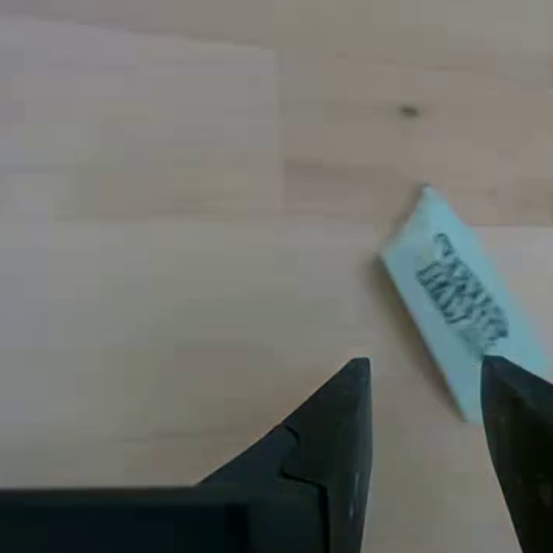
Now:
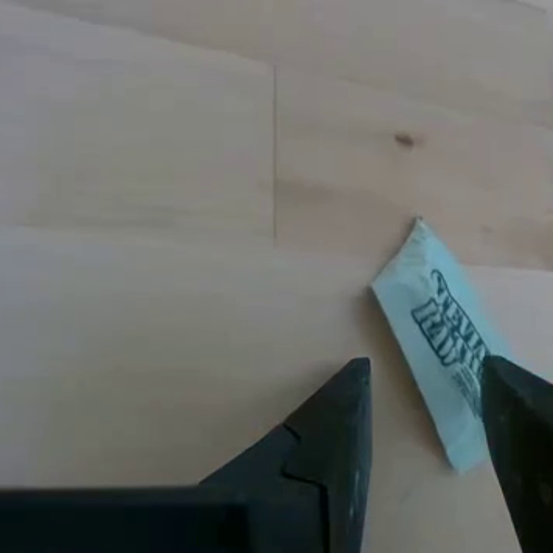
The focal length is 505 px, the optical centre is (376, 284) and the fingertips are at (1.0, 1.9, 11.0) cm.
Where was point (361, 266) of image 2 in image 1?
[370, 233]
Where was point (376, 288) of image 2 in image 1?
[385, 255]
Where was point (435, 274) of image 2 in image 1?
[441, 237]
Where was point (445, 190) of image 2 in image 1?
[450, 156]
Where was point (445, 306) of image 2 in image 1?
[452, 267]
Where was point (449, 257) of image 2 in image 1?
[456, 219]
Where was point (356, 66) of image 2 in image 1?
[357, 43]
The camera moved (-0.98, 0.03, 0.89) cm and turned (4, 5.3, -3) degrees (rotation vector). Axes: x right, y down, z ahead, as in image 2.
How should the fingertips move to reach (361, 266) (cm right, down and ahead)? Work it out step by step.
Match in image 1: (370, 233)
Lens distortion: small
Without the rotation = (370, 233) rotated by (-4, -5.3, 3) degrees = (325, 267)
Shift in x = 325 - 361 = -36 px
Pixels from centre = 325 - 376 = -51 px
Depth = (focal length * move right - pixels from centre * move ahead) / shift = (505 * (-0.98) - (-51) * 0.89) / (-36) = (-494.9 - (-45.39)) / (-36) = -449.51 / (-36) = 12.5 cm
Right of the camera = (x - centre x) * depth / focal length = (361 - 376) * 12.5 / 505 = -0.4 cm
Down from the camera = (y - centre y) * depth / focal length = (266 - 284) * 12.5 / 505 = -0.4 cm
Offset = (right, down, depth) - fingertips = (-0.4, -0.4, 12.5) - (1.0, 1.9, 11.0) = (-1.4, -2.3, 1.5) cm
If I closed now, would that point be between the fingertips? no
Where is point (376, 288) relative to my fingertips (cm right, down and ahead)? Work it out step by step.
Match in image 1: (385, 255)
Lens distortion: small
Without the rotation = (385, 255) rotated by (-4, -5.3, 3) degrees = (339, 290)
Shift in x = 339 - 376 = -37 px
Pixels from centre = 339 - 376 = -37 px
Depth = (focal length * move right - pixels from centre * move ahead) / shift = (505 * (-0.98) - (-37) * 0.89) / (-37) = (-494.9 - (-32.93)) / (-37) = -461.97 / (-37) = 12.5 cm
Right of the camera = (x - centre x) * depth / focal length = (376 - 376) * 12.5 / 505 = 0.0 cm
Down from the camera = (y - centre y) * depth / focal length = (288 - 284) * 12.5 / 505 = 0.1 cm
Offset = (right, down, depth) - fingertips = (0.0, 0.1, 12.5) - (1.0, 1.9, 11.0) = (-1.0, -1.8, 1.5) cm
If I closed now, would that point be between the fingertips? no
